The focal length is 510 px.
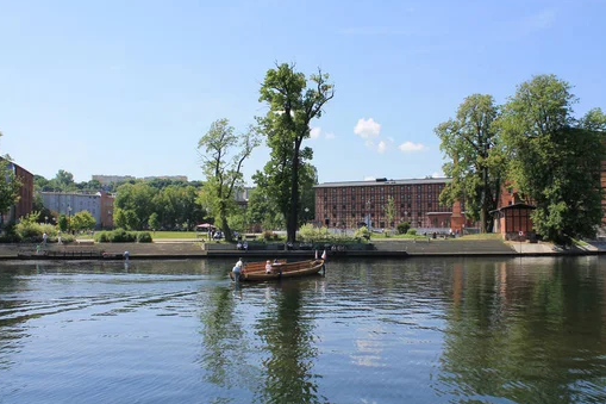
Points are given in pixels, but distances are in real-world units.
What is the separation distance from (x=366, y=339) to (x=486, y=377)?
197 inches

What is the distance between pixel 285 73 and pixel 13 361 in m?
47.8

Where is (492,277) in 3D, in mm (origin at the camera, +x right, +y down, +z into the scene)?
(13816, 5476, 36800)

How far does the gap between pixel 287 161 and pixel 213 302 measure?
1491 inches

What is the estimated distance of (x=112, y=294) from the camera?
92.1 ft

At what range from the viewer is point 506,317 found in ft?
67.9

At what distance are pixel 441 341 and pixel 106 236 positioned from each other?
2198 inches

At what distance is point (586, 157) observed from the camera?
203 feet

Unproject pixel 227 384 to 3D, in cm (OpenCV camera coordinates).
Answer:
(-186, 452, 1258)

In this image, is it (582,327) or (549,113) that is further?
(549,113)

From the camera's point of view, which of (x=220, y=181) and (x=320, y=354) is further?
(x=220, y=181)

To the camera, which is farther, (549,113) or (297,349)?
(549,113)

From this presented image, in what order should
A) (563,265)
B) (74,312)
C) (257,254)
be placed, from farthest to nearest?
1. (257,254)
2. (563,265)
3. (74,312)

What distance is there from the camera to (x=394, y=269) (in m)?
43.1

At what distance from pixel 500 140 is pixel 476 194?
10.4 m

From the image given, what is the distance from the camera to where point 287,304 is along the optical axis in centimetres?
2499

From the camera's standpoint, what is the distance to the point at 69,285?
106 ft

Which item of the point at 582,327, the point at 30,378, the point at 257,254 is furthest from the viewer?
the point at 257,254

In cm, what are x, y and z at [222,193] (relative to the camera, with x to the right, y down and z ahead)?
(-1021, -105, 6424)

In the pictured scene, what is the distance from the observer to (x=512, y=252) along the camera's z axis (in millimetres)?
59849

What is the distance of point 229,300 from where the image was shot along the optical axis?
86.3ft

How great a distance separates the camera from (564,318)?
2034 centimetres

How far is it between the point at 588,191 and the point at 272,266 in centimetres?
4500
